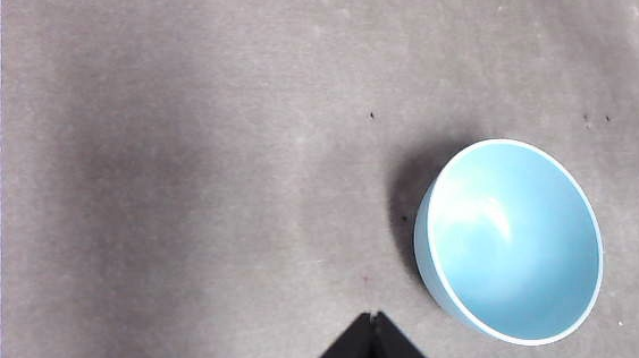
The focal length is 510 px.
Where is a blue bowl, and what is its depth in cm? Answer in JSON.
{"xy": [507, 246], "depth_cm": 34.6}
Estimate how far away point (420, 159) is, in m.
0.345
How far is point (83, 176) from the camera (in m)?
0.263
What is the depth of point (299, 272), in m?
0.293
